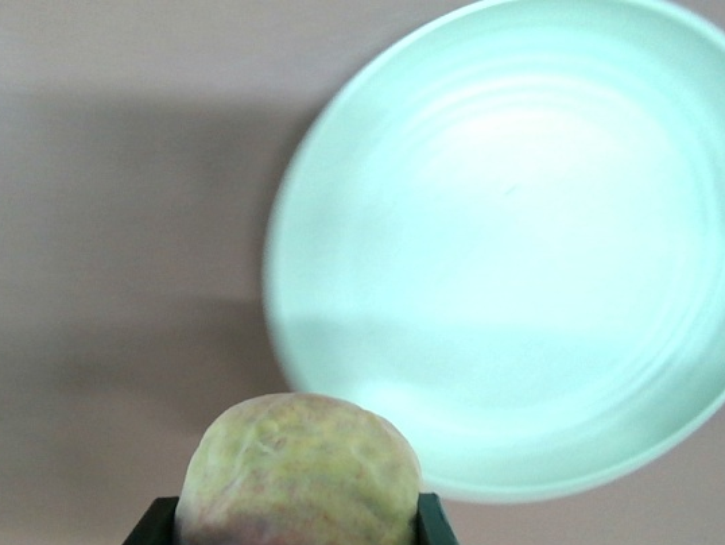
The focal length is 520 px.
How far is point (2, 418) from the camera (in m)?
0.289
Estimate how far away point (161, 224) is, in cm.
24.8
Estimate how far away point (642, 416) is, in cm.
25.9
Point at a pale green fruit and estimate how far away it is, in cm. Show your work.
Pixel: (295, 513)
Edge pixels: (175, 520), (414, 520)
Size in the image = 414 − 175 = 239 px
Actual size ≈ 6.2 cm
Distance = focal length × actual size ÷ size in the image = 520 × 6.2 ÷ 239 = 13.5 cm
